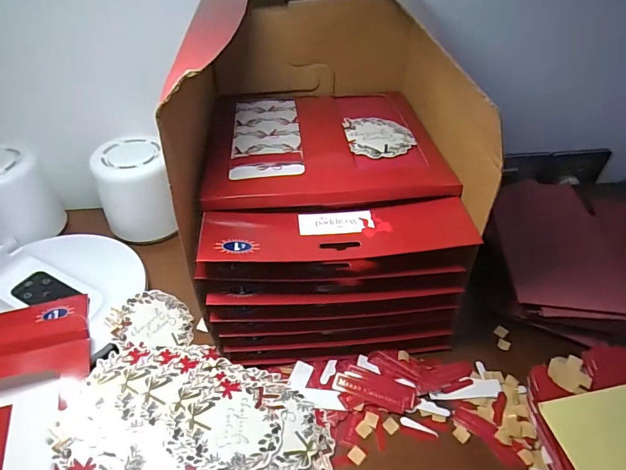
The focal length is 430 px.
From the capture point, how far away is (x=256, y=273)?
0.313 metres

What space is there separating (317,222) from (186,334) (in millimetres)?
168

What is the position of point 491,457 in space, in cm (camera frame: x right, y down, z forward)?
(13.1, 16.2, 31.2)

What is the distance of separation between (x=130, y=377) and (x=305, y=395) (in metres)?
0.133

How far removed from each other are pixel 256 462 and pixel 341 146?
0.799ft

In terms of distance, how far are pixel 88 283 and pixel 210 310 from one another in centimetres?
14.7

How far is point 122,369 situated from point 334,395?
16.3cm

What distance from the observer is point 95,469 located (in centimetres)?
28.0

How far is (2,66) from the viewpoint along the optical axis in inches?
19.00

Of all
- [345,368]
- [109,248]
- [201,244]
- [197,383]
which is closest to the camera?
[201,244]

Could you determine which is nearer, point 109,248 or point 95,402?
point 95,402

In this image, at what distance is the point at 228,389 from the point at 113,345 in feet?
0.355

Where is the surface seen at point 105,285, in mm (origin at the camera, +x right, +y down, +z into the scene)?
(-189, 46, 388)

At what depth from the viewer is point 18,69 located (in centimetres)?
49.7

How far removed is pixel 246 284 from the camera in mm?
315

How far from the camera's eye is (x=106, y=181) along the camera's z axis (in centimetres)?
43.9

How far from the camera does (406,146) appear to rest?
354 millimetres

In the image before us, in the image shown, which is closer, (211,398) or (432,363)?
(211,398)

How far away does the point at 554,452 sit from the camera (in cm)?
29.5

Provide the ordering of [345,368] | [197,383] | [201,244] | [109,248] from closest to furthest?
[201,244] < [197,383] < [345,368] < [109,248]

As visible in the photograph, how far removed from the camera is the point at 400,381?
35.0 centimetres

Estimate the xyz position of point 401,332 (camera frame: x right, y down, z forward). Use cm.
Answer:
(7.6, 8.3, 36.7)

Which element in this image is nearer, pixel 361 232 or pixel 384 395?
pixel 361 232
